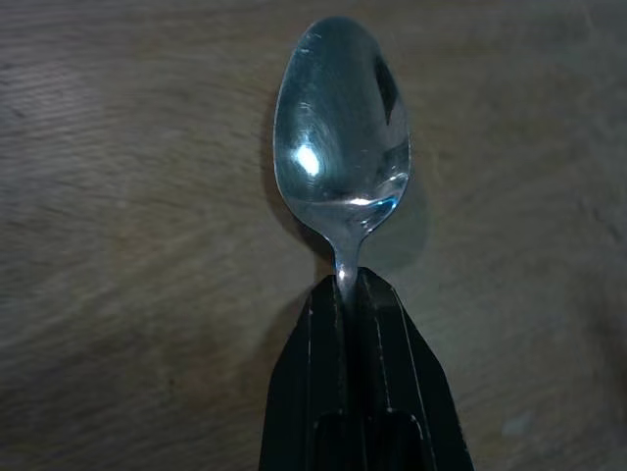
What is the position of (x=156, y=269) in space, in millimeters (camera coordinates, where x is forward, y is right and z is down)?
(93, -38, 8)

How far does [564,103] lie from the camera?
0.474ft

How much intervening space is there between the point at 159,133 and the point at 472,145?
0.292 feet

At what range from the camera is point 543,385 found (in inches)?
4.17

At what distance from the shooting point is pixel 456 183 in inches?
4.59

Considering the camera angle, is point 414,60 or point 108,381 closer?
point 108,381

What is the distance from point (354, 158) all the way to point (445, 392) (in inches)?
2.53

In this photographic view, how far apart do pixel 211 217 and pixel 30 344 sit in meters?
0.049

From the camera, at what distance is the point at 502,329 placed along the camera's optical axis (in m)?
0.110

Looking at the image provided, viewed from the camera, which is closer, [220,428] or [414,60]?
[220,428]

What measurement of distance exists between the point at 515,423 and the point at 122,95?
0.134m

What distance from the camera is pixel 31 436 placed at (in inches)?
3.37

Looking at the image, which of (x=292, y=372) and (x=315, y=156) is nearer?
(x=292, y=372)

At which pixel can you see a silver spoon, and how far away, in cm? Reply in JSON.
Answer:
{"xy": [342, 142], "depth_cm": 10.8}

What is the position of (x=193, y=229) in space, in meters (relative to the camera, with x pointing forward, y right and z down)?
(0.098, -0.031, -0.001)

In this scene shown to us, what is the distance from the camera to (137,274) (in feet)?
0.308

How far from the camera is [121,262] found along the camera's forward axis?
0.312 ft

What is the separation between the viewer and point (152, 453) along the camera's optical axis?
8.6 centimetres
